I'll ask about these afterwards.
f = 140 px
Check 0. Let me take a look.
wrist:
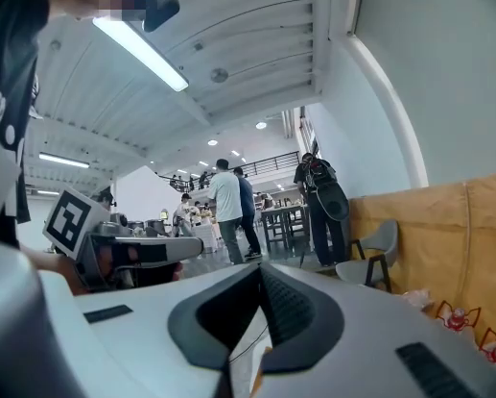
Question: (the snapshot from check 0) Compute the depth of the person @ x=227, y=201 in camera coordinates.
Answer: 6 feet

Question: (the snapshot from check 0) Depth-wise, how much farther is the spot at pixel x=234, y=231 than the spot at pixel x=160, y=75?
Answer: 3 feet

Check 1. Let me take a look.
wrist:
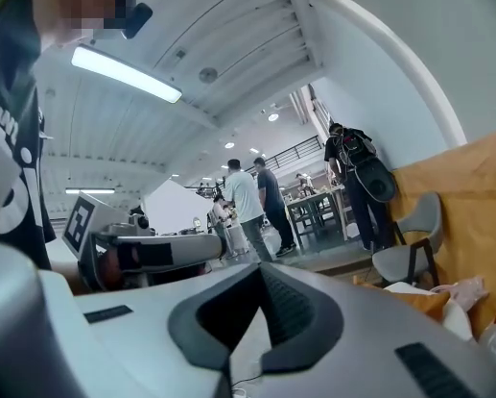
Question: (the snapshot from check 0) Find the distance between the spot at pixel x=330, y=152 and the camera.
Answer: 7 feet

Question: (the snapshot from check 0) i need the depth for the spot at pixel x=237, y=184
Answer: 7 feet

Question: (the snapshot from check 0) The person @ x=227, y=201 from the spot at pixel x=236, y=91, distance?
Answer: 6 feet

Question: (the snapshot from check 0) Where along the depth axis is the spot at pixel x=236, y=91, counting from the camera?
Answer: 6 feet

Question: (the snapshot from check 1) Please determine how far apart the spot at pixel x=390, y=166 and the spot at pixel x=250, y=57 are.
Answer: 7 feet

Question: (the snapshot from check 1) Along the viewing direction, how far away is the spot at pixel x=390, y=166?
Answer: 3 feet

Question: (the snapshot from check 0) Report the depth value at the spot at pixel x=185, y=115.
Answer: 7 feet

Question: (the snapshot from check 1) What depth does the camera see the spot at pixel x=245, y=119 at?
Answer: 7 feet

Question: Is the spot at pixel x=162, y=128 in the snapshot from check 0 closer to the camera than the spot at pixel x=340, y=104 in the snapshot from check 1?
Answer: no

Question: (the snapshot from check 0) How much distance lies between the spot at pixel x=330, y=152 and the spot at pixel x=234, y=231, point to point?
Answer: 7 feet

